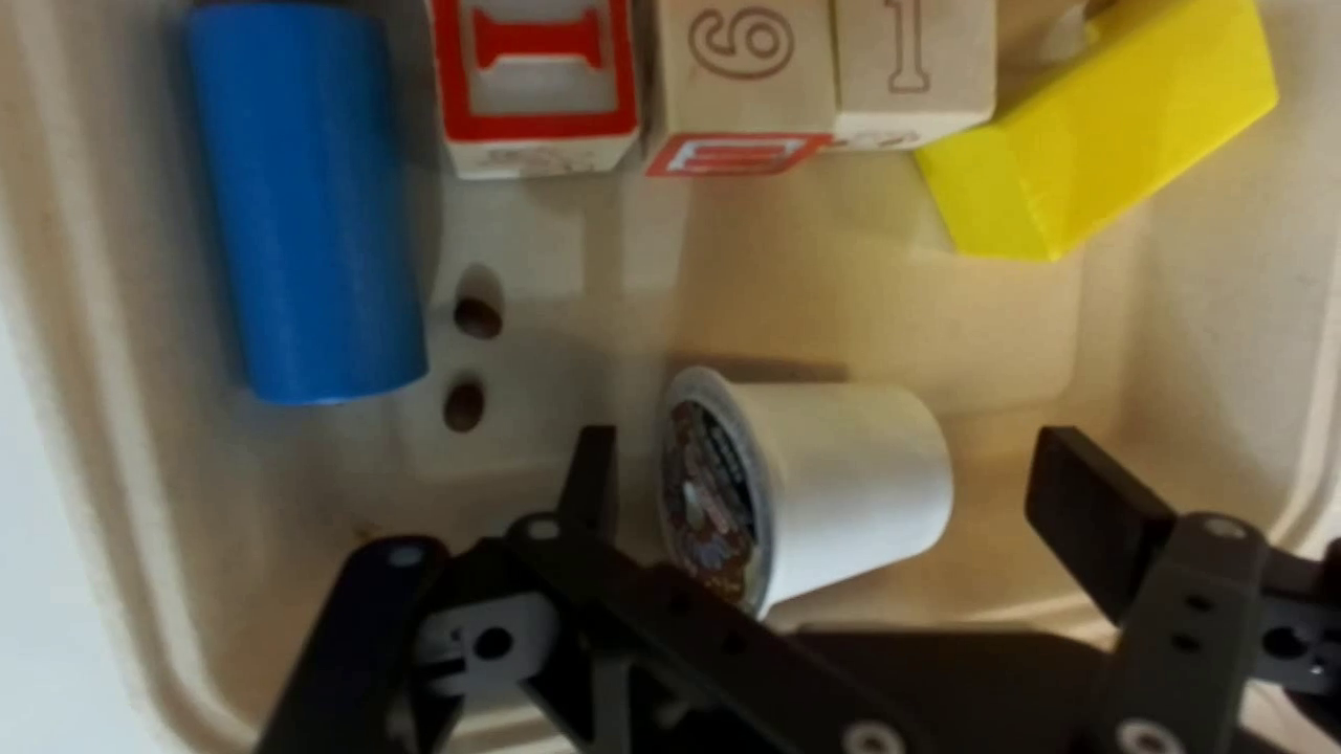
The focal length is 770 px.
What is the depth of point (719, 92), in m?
0.125
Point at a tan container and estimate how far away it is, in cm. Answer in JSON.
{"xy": [1236, 346], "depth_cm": 17.8}
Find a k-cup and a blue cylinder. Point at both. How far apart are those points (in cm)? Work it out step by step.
K-cup: pixel (839, 482), depth ~ 13.0 cm
Blue cylinder: pixel (308, 209), depth ~ 12.2 cm
Difference across the image ~ 9.7 cm
Depth difference = 13.0 - 12.2 = 0.8 cm
Distance = sqrt(difference across the image**2 + depth difference**2) = sqrt(9.7**2 + 0.8**2) = 9.7 cm
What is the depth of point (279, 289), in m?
0.124
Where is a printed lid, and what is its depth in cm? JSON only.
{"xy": [712, 491], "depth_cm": 13.5}
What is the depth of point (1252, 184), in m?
0.169
